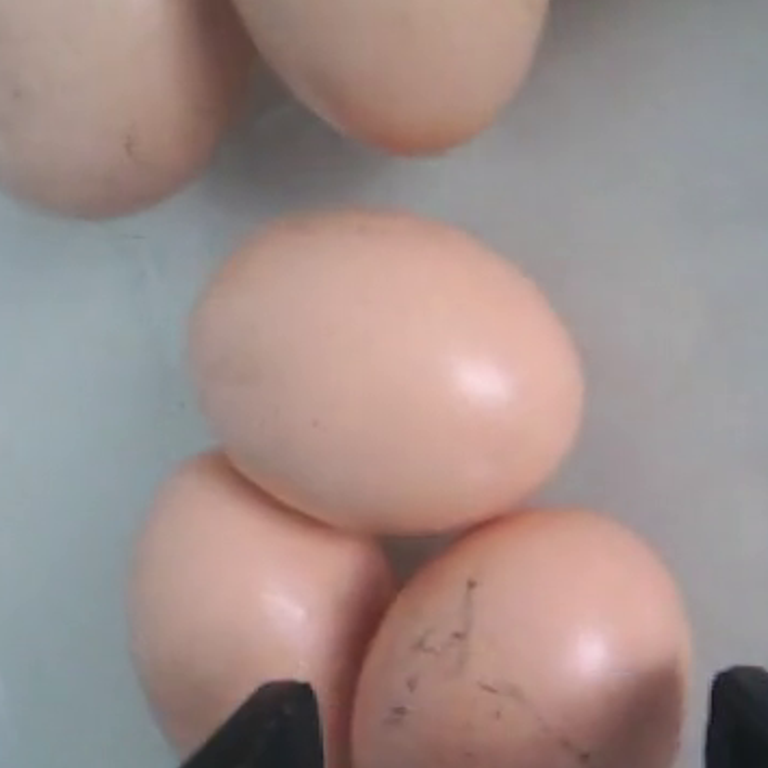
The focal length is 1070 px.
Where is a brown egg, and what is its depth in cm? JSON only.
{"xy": [517, 717], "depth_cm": 12.5}
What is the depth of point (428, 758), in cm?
13.0
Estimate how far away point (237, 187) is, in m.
0.190
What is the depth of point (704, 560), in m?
0.161
